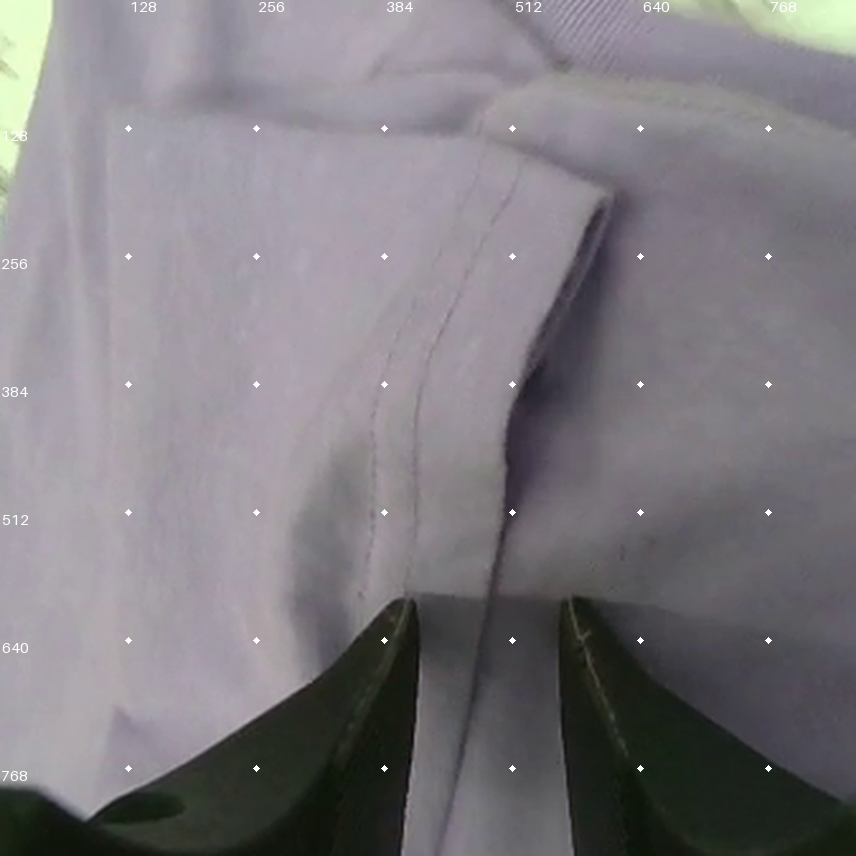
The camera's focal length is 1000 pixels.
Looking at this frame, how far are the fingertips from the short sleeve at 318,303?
About 6 centimeters
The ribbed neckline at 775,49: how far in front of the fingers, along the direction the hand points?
About 5 centimeters
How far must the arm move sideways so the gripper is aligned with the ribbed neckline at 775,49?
4 centimeters to the right
